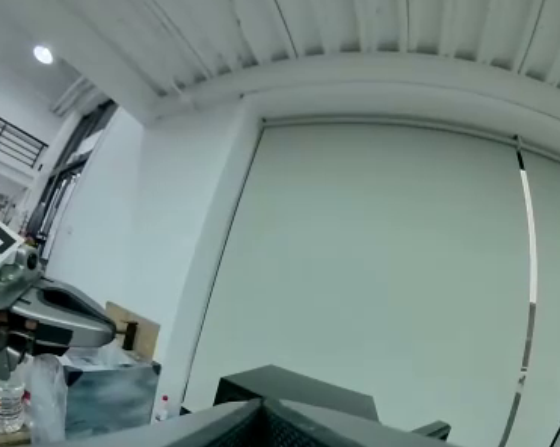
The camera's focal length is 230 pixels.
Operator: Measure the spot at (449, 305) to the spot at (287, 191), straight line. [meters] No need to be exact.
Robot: 1.04m
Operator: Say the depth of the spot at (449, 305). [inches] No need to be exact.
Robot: 34in
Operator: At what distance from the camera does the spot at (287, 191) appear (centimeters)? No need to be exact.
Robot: 138cm
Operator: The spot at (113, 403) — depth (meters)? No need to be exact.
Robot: 0.65m
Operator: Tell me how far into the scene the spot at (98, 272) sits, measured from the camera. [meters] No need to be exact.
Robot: 1.42m
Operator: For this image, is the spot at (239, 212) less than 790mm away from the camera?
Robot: no
